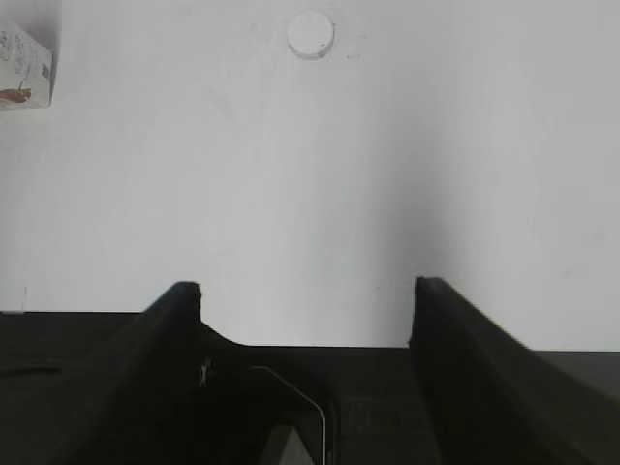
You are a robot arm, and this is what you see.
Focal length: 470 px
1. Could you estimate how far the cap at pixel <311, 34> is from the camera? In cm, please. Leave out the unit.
39.8
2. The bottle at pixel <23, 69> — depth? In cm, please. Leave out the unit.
37.5
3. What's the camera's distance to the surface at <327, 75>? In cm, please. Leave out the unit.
39.4
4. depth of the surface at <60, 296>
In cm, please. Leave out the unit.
38.9
